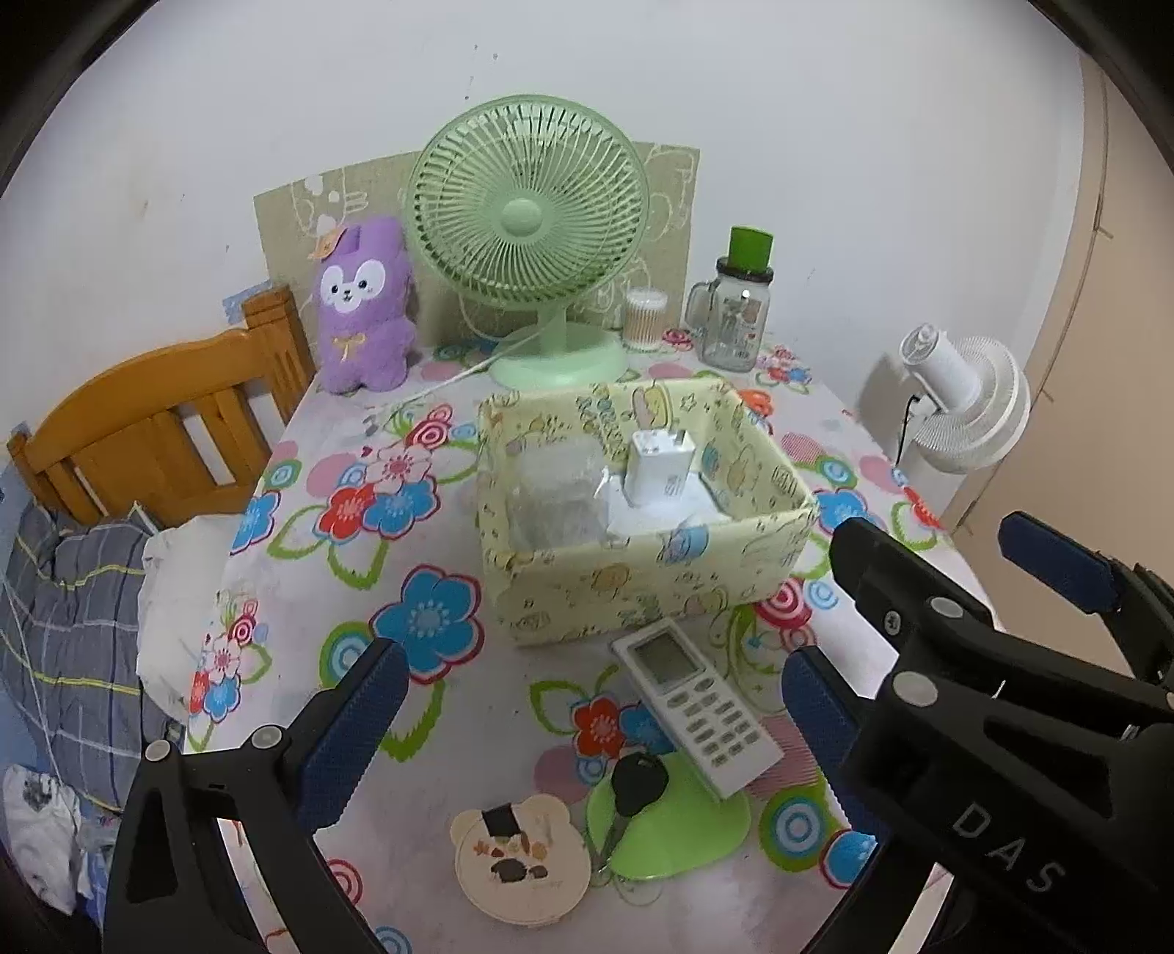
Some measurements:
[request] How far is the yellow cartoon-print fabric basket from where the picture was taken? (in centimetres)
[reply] approximately 24.0 cm
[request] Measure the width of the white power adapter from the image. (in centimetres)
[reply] approximately 4.9 cm
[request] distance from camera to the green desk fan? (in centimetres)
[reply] approximately 29.8 cm
